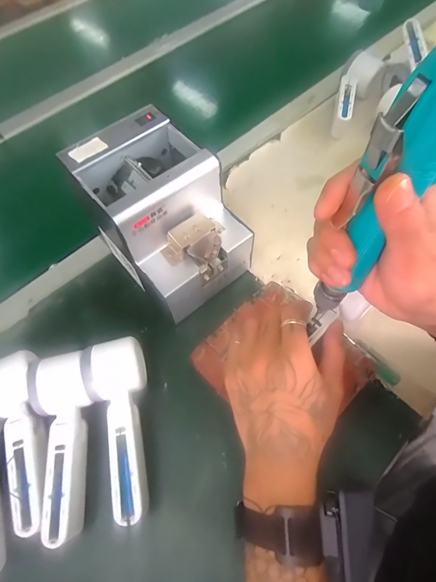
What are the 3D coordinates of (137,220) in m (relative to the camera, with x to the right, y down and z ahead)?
(-0.076, -0.067, 0.317)

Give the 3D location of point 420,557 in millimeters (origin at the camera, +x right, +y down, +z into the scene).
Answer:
(214, 282, 357)

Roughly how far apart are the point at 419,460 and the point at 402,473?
0.099 feet

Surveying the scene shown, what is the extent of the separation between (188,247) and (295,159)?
0.29m

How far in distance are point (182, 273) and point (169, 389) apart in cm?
13.9

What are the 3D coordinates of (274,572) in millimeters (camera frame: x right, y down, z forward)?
(39, 194, 233)

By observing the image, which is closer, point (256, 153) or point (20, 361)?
point (20, 361)

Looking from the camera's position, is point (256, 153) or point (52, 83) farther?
point (52, 83)

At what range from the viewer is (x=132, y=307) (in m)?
0.43

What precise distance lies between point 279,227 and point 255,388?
0.26 metres

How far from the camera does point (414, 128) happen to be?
0.16 m

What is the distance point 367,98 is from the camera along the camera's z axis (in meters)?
0.58

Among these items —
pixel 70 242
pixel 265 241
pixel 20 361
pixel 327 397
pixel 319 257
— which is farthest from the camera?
pixel 70 242

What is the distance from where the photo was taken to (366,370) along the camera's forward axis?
1.100ft

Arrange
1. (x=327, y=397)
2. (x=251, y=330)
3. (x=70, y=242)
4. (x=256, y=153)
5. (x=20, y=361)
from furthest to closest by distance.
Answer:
(x=70, y=242), (x=256, y=153), (x=20, y=361), (x=251, y=330), (x=327, y=397)

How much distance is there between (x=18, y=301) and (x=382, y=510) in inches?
20.65

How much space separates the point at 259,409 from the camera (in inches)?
10.73

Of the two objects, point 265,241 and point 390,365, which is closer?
point 390,365

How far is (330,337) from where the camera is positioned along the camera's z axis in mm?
307

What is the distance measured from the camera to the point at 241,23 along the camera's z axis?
3.226 ft

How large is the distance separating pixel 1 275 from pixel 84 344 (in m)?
0.33

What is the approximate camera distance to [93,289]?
1.399 feet

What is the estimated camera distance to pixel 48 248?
0.65m
